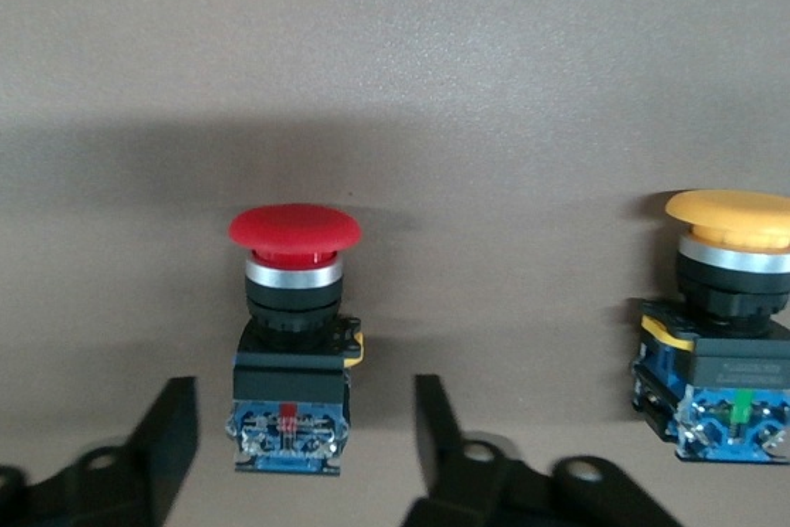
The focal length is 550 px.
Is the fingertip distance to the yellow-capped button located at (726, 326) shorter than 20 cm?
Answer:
Yes
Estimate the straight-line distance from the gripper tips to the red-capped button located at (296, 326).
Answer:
Looks like 2.6 cm.
